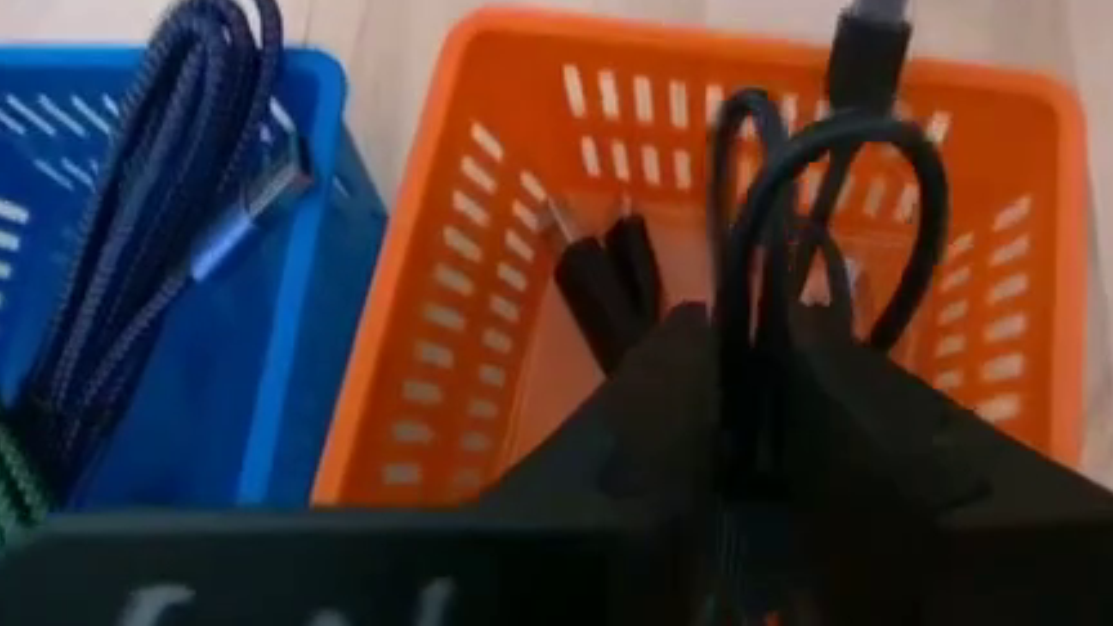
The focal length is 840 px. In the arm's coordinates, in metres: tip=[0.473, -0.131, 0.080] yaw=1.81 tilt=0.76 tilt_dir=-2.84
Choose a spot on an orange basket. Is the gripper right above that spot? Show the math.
Orange basket: at (575, 99)
Going straight down, the gripper lands at: (748, 346)
Offset right in the image: about -0.031 m
Offset up in the image: about 0.059 m
Image right, in the arm's axes = (cos(yaw), sin(yaw)) = (cos(1.81), sin(1.81)) = (-0.237, 0.972)
Image up, in the arm's axes = (-sin(yaw), cos(yaw)) = (-0.972, -0.237)
Move = offset right * image right + offset up * image up = -0.031 * (-0.237, 0.972) + 0.059 * (-0.972, -0.237) = (-0.050, -0.044) m
Goal = tip + move = (0.473, -0.131) + (-0.050, -0.044) = (0.423, -0.175) m
Distance to move = sqrt((-0.050)^2 + (-0.044)^2) = 0.067 m
Lined up (within 0.02 m)? 0.067 >= 0.02, so no
